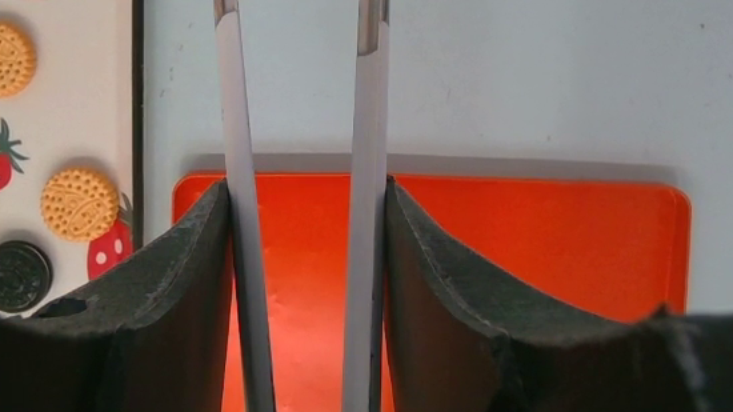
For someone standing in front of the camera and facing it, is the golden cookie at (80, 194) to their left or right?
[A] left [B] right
B
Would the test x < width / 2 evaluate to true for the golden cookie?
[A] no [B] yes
B
